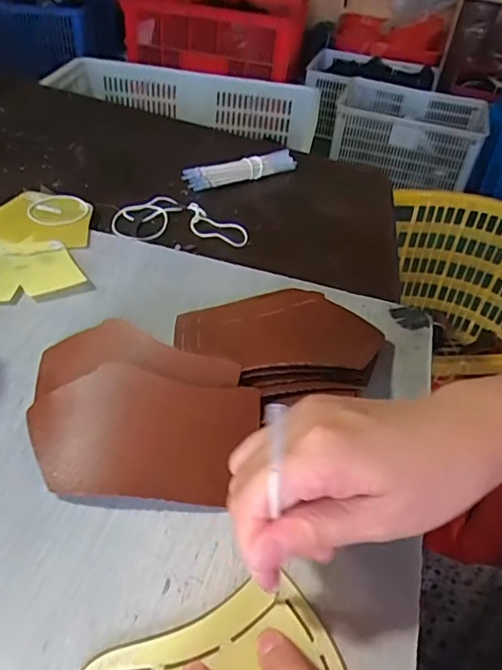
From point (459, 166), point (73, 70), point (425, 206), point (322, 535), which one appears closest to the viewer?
point (322, 535)

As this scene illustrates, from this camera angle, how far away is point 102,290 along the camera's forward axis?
0.441 meters

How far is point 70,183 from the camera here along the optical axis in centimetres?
59.2

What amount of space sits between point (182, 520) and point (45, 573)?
7.4 cm

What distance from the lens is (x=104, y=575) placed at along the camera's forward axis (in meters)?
0.274

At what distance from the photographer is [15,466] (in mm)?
314

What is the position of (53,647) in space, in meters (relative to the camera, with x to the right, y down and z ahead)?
(-0.091, 0.144, 0.247)

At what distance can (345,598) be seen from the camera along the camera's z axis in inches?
10.65

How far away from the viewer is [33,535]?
28.7 centimetres

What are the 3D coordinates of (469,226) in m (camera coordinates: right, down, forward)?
(0.450, -0.224, 1.100)

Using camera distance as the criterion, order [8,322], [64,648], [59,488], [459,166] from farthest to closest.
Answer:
1. [459,166]
2. [8,322]
3. [59,488]
4. [64,648]

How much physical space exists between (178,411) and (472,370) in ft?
1.723

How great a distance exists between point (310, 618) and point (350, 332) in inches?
7.95

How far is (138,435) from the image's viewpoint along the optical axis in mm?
314

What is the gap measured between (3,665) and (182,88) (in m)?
1.382

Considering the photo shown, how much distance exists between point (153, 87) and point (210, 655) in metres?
1.409

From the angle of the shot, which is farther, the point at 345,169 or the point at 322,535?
the point at 345,169

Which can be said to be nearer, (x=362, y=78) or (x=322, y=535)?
(x=322, y=535)

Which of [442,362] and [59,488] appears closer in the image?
[59,488]

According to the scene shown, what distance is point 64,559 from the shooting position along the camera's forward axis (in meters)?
0.280

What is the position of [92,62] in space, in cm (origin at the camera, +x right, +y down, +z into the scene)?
(-40.6, -69.7, 137.1)

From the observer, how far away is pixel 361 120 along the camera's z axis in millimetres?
2275

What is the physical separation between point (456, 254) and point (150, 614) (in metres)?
1.057
